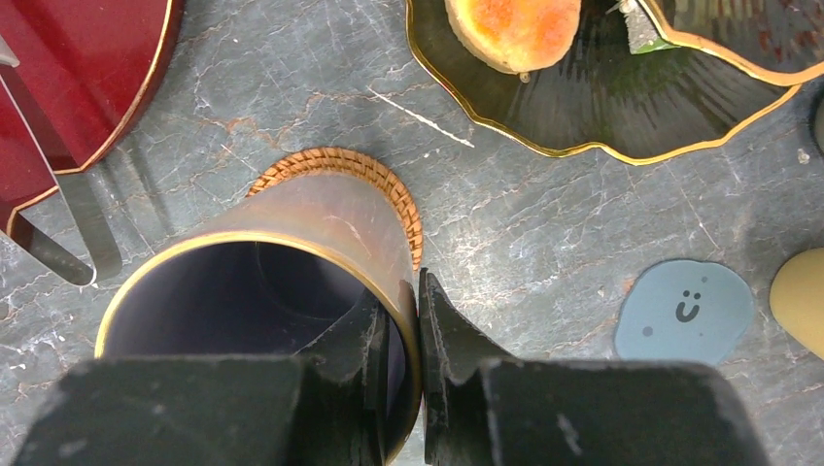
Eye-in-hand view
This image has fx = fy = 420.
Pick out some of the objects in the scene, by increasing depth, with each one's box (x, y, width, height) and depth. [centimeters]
dark green plate: [638, 0, 186, 85], 10.8 cm
round orange pastry: [446, 0, 135, 74], 18.5 cm
metal tongs: [0, 37, 122, 248], 20.3 cm
dark green plate: [407, 0, 392, 165], 22.5 cm
red plate: [0, 0, 184, 244], 22.5 cm
woven rattan coaster: [247, 148, 176, 123], 23.7 cm
blue smiley coaster: [615, 260, 141, 105], 26.6 cm

